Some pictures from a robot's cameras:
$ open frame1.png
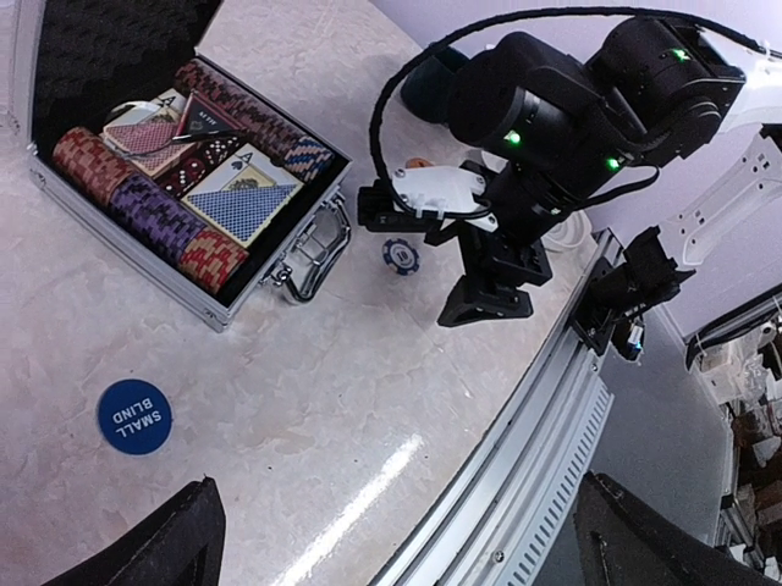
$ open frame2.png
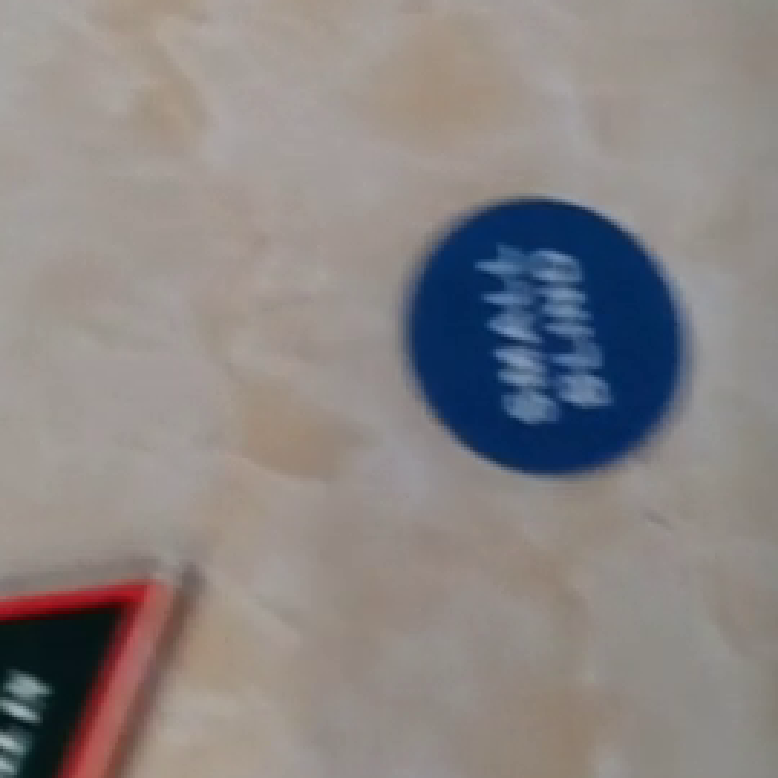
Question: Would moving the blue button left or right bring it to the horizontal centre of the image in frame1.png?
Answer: right

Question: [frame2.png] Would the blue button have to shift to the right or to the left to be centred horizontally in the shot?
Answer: left

